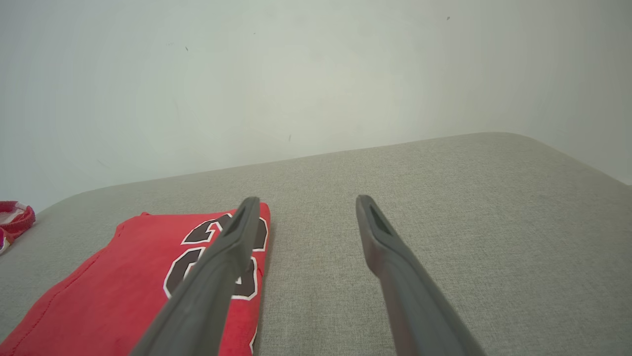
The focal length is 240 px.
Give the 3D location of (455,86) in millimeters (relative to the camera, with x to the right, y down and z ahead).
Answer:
(312, -246, 534)

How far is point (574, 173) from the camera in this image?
28.8 centimetres

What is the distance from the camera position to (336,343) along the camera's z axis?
0.573 ft

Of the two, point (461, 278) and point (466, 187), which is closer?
point (461, 278)

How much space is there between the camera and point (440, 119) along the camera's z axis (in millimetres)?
571

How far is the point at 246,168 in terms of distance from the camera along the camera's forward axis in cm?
47.2

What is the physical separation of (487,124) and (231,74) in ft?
2.017

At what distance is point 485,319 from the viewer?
167mm

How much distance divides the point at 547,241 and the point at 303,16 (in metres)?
0.557

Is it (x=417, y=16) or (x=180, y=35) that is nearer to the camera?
(x=417, y=16)

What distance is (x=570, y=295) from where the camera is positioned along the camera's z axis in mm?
167

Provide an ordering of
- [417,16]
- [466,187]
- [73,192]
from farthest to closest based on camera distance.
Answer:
[73,192]
[417,16]
[466,187]

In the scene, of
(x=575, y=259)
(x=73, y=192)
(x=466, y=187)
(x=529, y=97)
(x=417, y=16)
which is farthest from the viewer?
(x=73, y=192)

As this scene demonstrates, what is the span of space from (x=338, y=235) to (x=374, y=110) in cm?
41.8

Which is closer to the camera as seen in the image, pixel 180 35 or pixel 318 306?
pixel 318 306

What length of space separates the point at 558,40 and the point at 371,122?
413 millimetres

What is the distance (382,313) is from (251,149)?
55.8 cm

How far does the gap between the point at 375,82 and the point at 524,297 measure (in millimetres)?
500

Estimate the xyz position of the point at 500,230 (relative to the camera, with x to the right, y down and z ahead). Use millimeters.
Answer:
(176, 33, 227)

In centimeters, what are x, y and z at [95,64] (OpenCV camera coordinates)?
(-54.6, -32.5, 57.3)

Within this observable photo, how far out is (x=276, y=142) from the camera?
63.3 cm

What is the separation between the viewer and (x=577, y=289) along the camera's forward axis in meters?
0.169

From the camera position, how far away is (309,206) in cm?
31.0
